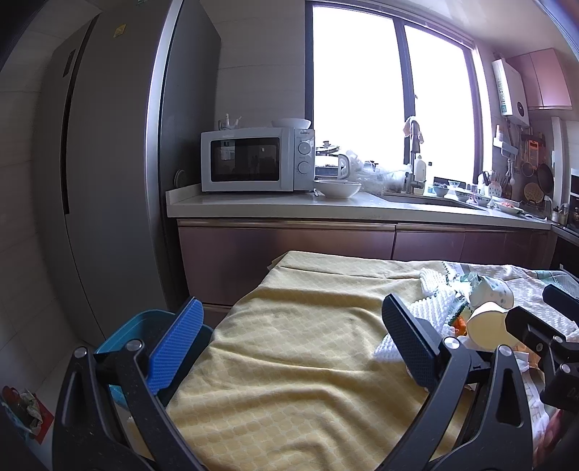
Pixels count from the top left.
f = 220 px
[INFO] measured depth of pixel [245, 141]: 78.0 centimetres
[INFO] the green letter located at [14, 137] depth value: Not found
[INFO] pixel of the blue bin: [127, 333]
